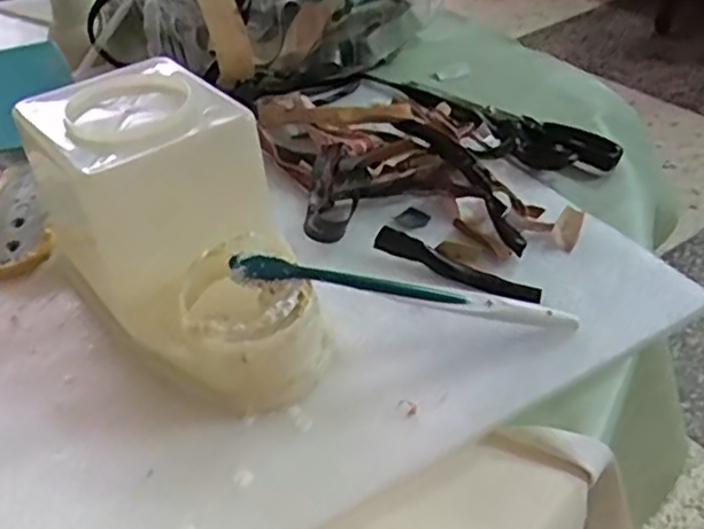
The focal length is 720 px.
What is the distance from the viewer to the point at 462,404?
0.36m

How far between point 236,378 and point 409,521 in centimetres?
10.7

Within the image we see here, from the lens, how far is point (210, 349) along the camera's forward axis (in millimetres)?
348

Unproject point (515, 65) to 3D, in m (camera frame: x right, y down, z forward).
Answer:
(0.165, -0.201, 0.726)

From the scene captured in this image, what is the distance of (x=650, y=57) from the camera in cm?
208.2

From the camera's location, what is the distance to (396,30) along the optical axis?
26.91 inches

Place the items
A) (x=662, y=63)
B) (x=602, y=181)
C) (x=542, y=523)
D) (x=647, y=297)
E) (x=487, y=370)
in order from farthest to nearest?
1. (x=662, y=63)
2. (x=602, y=181)
3. (x=647, y=297)
4. (x=487, y=370)
5. (x=542, y=523)

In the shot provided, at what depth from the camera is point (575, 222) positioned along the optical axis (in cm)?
45.2

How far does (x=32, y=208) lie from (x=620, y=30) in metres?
2.15

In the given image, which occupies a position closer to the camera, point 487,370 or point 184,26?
point 487,370

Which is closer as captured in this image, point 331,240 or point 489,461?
point 489,461

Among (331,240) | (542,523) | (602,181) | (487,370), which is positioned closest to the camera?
(542,523)

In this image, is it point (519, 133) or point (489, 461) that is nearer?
point (489, 461)

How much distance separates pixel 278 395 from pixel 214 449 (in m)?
0.04

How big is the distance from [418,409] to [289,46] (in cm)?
40.3

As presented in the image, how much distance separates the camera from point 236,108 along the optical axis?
0.38 metres

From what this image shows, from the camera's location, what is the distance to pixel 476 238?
0.45 meters

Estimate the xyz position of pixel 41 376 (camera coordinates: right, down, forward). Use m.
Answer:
(-0.166, 0.060, 0.386)

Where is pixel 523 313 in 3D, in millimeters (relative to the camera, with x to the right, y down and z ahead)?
(92, 26, 383)

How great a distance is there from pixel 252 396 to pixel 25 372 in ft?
0.44

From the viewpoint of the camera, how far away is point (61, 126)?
371mm

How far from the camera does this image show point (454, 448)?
0.35 metres

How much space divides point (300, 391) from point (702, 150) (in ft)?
5.87
